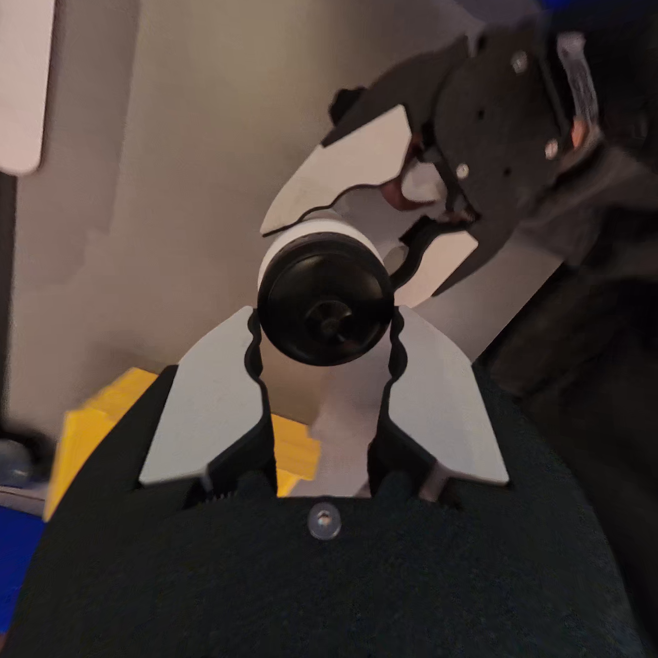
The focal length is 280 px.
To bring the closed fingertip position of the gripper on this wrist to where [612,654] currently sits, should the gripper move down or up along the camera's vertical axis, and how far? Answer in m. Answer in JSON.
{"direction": "down", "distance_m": 0.056}

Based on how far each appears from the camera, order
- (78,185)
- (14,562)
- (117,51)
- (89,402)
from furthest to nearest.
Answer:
(14,562) > (89,402) > (78,185) > (117,51)

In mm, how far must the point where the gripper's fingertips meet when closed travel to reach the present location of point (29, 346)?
443

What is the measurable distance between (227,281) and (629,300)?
0.553 m

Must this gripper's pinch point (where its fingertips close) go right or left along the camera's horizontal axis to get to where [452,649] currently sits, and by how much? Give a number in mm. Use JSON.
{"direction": "right", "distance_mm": 18}

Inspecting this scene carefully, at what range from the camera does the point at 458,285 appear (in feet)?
1.152

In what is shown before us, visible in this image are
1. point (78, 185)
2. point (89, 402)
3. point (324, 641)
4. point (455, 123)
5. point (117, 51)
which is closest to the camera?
point (324, 641)

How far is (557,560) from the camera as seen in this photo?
0.047 metres

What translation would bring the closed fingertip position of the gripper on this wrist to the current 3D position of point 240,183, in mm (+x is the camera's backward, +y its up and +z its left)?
(-145, 142, 91)

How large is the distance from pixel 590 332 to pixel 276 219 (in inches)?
19.94

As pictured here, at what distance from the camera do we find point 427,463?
0.207 ft

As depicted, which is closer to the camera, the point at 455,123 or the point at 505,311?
the point at 455,123

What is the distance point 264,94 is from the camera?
256mm

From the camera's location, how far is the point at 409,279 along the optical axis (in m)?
0.168

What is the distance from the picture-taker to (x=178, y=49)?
23.8 centimetres

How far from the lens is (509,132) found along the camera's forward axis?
0.130 metres

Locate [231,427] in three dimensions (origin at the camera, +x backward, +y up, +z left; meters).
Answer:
(-0.070, -0.025, 0.025)

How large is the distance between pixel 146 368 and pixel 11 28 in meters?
0.338

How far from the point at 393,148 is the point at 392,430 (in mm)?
132

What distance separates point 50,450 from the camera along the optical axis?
0.440 m

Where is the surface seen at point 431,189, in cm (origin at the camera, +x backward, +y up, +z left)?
(-16.6, 8.4, -6.2)

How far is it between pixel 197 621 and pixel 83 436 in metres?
0.408

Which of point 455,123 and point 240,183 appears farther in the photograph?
point 240,183

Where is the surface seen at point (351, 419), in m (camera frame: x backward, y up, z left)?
(-0.447, -0.146, -0.037)

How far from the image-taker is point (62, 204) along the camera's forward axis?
0.287m

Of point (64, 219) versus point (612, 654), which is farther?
point (64, 219)

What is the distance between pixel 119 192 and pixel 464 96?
32.3 cm
